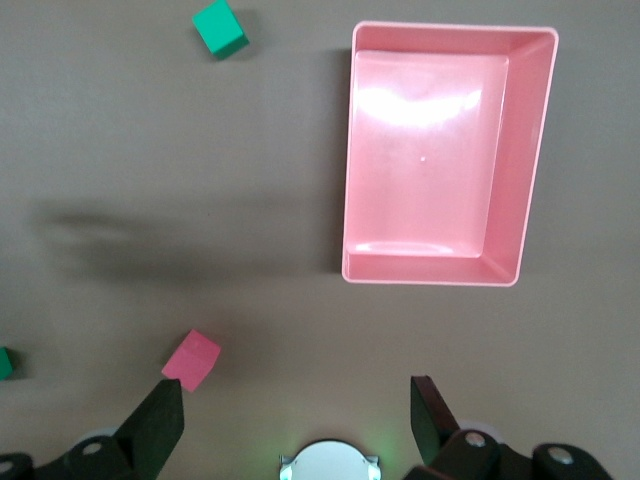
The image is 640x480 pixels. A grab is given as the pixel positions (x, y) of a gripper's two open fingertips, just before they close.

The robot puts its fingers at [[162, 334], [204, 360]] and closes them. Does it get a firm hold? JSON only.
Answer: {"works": false, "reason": "finger_hits_object"}

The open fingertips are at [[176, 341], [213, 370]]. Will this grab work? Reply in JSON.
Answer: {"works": true}

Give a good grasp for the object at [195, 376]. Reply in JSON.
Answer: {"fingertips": [[171, 345], [213, 372]]}

